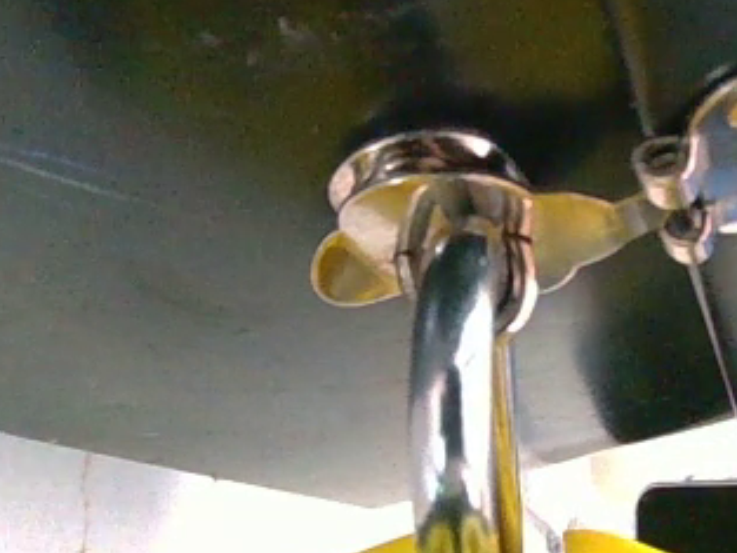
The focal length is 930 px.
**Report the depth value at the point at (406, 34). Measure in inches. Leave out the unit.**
2.6

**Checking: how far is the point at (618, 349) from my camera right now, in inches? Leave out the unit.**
5.3

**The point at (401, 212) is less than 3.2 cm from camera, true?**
No.

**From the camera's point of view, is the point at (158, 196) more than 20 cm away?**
No.

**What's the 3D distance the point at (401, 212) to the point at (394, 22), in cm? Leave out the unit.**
1.7

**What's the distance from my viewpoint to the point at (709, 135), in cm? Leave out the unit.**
7.2

